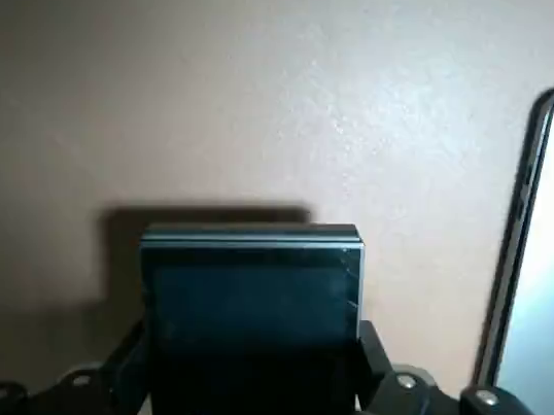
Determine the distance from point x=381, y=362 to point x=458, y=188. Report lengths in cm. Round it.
~9 cm
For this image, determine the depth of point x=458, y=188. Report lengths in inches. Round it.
~7 in
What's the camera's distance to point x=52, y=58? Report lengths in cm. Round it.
~15 cm
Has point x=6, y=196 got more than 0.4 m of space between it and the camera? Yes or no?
no
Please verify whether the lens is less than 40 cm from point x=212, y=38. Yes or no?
yes
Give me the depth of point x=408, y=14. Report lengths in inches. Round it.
~6 in
